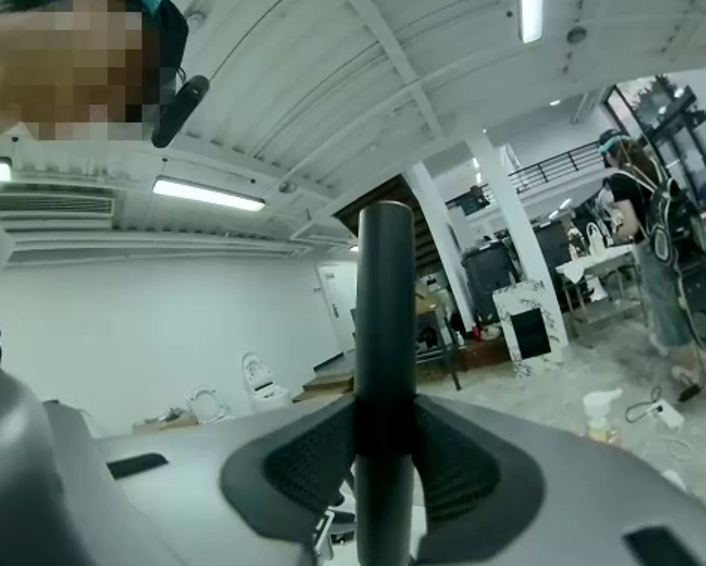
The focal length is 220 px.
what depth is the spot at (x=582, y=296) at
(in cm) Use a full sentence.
Seen from the camera, the spot at (x=582, y=296) lies at a depth of 176.2 cm.

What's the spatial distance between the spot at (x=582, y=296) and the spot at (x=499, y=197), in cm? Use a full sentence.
The direct distance between the spot at (x=582, y=296) and the spot at (x=499, y=197) works out to 150.9 cm.

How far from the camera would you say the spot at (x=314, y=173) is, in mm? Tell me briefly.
The spot at (x=314, y=173) sits 2732 mm from the camera.

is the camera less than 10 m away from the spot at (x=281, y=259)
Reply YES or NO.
YES

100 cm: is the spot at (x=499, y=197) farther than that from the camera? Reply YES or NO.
YES

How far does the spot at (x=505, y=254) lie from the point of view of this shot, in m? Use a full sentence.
Seen from the camera, the spot at (x=505, y=254) lies at a depth of 2.178 m.

